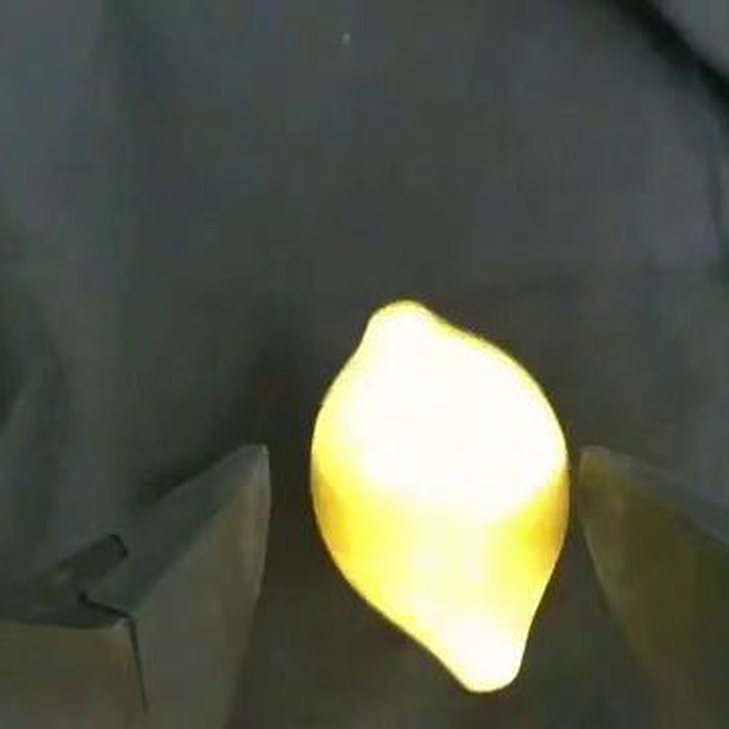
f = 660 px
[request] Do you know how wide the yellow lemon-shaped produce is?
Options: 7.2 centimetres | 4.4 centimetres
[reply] 4.4 centimetres
